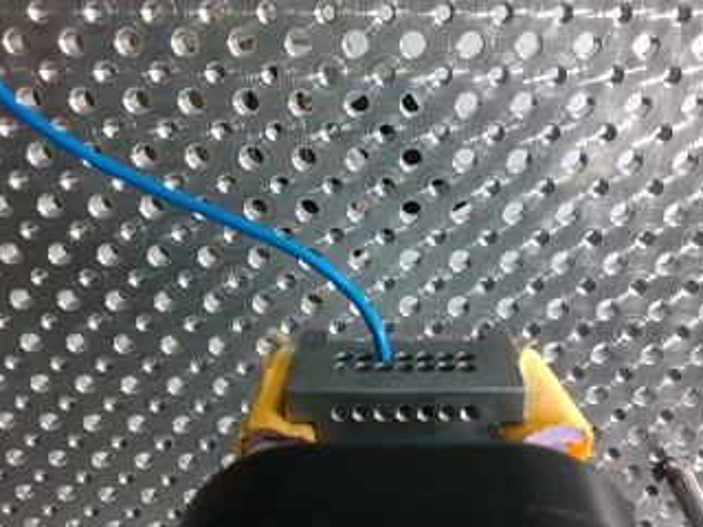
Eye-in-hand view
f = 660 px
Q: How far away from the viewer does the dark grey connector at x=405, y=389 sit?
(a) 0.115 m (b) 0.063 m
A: (a)
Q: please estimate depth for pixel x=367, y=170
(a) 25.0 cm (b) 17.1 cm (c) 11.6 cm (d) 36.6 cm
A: (a)
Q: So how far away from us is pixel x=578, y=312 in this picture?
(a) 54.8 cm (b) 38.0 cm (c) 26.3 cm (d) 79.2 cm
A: (c)
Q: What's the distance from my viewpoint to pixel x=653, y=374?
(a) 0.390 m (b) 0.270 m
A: (b)
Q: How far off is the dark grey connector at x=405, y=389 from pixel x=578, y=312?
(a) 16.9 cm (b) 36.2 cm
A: (a)
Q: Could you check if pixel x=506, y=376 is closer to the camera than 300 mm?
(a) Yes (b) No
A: (a)
